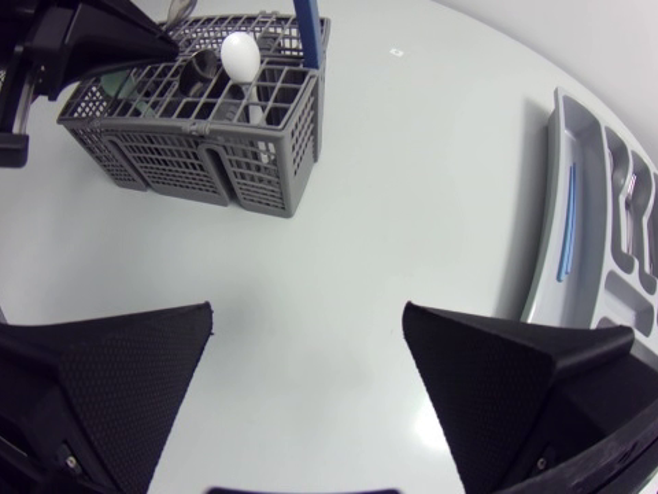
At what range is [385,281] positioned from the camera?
26.3cm

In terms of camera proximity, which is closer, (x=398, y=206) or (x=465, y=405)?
(x=465, y=405)

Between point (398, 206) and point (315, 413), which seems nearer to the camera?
point (315, 413)

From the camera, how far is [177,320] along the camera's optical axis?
0.253 ft

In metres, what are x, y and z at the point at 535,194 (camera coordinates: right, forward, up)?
(0.242, 0.303, 0.058)

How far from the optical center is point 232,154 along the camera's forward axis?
197 millimetres

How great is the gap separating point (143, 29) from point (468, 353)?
8.24 inches

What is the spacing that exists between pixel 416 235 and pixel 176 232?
225mm

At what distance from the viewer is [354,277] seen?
0.263 meters

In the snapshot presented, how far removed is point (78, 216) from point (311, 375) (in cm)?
30.8

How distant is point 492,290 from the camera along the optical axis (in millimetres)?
262

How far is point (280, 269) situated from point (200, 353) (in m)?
0.171

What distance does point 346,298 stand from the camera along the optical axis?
10.10 inches

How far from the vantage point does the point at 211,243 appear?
269 mm

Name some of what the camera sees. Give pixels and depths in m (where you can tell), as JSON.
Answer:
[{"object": "organizer", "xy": [612, 233]}, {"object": "basket", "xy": [187, 137], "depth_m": 0.187}, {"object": "pale spoon bowl", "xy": [240, 58], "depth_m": 0.168}]

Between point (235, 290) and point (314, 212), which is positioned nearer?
point (235, 290)

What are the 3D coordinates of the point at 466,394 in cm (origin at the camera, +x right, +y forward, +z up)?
(3.4, 6.6, -3.7)

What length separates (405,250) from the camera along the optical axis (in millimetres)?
273
